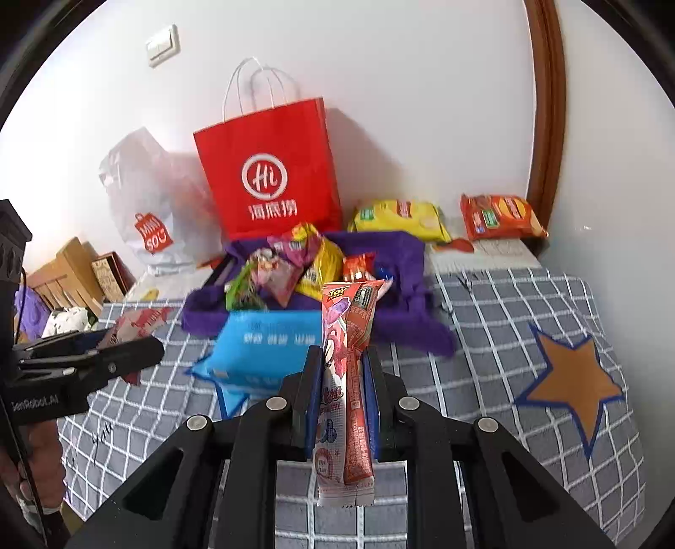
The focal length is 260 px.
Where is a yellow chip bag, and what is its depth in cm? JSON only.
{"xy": [416, 218], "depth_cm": 46.9}
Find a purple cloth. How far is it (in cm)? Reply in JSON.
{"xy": [404, 319], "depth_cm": 28.5}
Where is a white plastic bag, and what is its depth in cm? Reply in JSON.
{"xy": [163, 208], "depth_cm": 39.5}
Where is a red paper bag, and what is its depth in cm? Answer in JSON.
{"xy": [268, 162], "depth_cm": 38.8}
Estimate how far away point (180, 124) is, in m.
0.406
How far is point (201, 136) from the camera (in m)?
0.347
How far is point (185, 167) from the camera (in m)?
0.448
